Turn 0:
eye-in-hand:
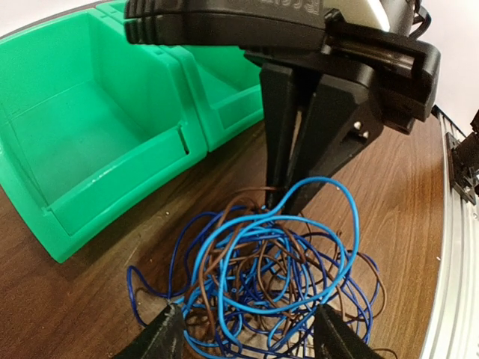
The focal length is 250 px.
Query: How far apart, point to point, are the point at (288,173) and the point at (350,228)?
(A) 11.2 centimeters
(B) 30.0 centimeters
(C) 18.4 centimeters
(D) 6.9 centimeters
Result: (A) 11.2 centimeters
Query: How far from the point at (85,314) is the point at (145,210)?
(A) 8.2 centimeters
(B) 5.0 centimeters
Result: (A) 8.2 centimeters
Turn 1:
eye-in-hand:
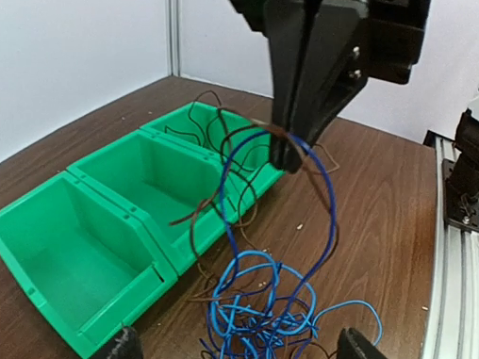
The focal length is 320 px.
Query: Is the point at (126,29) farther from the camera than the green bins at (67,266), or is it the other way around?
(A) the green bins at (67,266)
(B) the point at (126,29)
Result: (B) the point at (126,29)
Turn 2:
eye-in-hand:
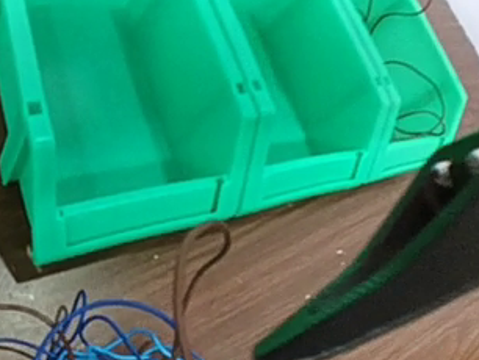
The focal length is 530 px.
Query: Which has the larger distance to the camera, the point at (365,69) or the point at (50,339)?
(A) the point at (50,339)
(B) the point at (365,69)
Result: (B) the point at (365,69)
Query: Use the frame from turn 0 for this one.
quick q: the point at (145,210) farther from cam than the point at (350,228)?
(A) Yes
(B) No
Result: (B) No
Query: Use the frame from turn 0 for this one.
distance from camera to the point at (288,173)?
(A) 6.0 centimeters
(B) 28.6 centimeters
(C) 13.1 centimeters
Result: (C) 13.1 centimeters
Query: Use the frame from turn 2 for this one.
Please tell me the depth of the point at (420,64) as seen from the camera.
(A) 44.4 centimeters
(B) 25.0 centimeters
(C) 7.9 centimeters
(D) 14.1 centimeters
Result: (A) 44.4 centimeters
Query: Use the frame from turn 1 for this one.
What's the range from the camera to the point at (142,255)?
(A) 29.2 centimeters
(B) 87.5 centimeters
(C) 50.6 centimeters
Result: (A) 29.2 centimeters
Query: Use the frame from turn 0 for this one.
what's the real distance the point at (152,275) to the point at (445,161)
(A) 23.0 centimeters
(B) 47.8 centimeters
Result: (B) 47.8 centimeters
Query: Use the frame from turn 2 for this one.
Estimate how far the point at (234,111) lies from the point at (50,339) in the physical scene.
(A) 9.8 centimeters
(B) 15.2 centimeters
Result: (B) 15.2 centimeters
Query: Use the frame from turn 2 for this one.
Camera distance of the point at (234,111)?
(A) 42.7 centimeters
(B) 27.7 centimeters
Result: (B) 27.7 centimeters
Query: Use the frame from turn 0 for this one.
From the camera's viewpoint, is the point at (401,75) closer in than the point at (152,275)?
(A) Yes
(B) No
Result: (A) Yes
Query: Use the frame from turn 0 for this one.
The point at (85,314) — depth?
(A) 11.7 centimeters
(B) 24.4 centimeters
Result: (A) 11.7 centimeters
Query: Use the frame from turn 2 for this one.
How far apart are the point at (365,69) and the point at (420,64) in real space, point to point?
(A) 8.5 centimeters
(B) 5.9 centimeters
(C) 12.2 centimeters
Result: (C) 12.2 centimeters
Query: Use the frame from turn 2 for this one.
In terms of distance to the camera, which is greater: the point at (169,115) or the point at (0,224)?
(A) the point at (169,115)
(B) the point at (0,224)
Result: (A) the point at (169,115)
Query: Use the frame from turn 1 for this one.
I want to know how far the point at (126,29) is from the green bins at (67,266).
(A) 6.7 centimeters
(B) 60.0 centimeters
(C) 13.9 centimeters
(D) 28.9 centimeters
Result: (B) 60.0 centimeters
